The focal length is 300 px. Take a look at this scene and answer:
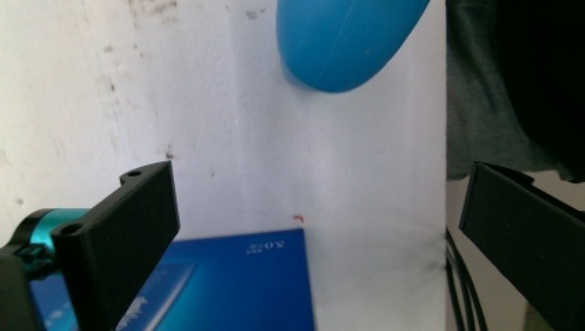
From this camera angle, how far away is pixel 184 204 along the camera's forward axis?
0.949ft

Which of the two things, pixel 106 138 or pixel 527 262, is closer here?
pixel 527 262

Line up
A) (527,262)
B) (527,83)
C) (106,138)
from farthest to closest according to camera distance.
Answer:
(527,83)
(106,138)
(527,262)

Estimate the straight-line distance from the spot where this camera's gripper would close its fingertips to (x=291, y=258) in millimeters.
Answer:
149

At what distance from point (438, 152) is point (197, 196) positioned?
0.760ft

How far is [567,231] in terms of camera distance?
0.209ft

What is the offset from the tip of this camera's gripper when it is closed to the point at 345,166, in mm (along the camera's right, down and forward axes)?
(40, -7, 169)

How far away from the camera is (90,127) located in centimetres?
27.0

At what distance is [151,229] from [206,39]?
0.215 metres

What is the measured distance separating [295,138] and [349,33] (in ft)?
0.590

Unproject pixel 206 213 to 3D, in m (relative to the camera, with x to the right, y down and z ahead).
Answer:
(-0.084, 0.046, 0.292)

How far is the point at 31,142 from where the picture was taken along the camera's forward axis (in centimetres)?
27.3

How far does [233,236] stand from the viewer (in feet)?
0.969

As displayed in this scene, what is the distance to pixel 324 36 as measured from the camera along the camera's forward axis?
100 mm

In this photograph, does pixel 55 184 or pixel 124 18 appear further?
pixel 55 184

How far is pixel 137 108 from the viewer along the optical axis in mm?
267

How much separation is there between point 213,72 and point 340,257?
0.215m

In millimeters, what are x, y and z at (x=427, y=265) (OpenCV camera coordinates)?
(139, 104, 309)

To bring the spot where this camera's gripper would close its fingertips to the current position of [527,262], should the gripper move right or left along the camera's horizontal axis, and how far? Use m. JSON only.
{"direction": "right", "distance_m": 0.049}

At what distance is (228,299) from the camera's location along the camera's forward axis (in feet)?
0.667

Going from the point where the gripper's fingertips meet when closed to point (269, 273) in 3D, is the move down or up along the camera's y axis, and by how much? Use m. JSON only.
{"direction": "down", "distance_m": 0.075}

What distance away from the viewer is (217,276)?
0.231m

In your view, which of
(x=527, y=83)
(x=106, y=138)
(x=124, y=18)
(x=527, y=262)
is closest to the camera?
(x=527, y=262)

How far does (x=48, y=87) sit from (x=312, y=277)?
0.303 m

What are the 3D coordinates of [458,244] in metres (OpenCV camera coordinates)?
(0.561, 0.268, 1.007)

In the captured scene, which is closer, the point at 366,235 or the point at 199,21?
the point at 199,21

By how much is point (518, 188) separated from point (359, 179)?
0.689 feet
